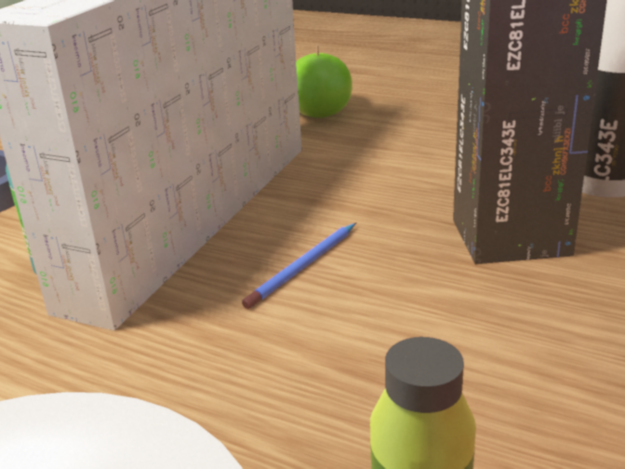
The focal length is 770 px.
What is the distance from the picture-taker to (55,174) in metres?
0.453

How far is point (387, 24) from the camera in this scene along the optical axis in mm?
1131

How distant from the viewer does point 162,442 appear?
0.388 meters

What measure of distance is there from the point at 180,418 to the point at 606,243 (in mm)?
340

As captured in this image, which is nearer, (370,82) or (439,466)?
(439,466)

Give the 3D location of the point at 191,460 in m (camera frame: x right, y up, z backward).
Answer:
(-0.059, -0.109, -0.376)

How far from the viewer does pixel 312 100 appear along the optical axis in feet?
2.559

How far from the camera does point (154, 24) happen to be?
49.0 centimetres

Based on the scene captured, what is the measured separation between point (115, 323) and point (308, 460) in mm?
173

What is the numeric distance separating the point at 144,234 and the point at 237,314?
8.2 centimetres

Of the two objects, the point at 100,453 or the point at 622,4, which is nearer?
the point at 100,453

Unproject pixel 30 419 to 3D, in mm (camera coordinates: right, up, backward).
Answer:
(-148, -97, -407)

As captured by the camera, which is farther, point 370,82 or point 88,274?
point 370,82

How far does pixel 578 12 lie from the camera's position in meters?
0.464

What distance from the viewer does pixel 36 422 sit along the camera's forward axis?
406 mm

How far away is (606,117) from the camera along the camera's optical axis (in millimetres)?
596

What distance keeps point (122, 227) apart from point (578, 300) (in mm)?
298

